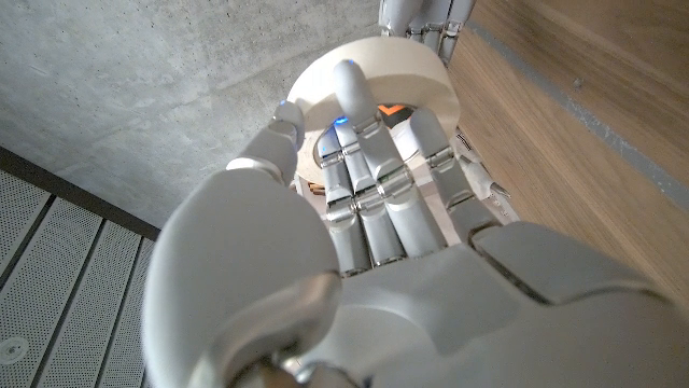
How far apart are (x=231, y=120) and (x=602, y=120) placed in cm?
104.1

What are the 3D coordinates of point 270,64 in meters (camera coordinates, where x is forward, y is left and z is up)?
(0.843, 0.242, 0.440)

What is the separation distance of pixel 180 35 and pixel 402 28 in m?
0.791

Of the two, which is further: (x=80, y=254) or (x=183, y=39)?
(x=80, y=254)

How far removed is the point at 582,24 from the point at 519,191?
0.290 metres

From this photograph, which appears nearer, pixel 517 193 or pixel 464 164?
pixel 517 193

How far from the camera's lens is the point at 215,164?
112.6cm

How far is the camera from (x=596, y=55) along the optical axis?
0.290 metres

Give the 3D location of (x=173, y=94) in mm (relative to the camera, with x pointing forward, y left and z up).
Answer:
(857, 593, 348)

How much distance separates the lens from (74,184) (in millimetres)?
1065

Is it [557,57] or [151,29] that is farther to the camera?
[151,29]

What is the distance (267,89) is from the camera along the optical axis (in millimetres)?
909

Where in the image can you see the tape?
[371,69]

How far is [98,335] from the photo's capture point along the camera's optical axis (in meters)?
0.999

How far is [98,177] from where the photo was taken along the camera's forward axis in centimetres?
105.8

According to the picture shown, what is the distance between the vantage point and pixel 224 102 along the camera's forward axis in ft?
3.007

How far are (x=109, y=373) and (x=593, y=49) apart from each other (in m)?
1.674

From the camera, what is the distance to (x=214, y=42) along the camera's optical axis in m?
0.764
